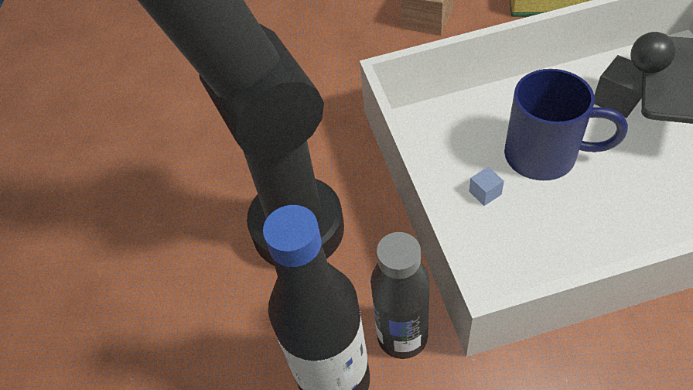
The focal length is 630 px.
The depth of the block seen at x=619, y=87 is 64.3 cm.
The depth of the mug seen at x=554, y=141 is 57.9 cm.
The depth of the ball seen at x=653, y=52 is 60.4 cm.
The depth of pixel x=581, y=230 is 59.0 cm.
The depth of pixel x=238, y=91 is 42.6 cm.
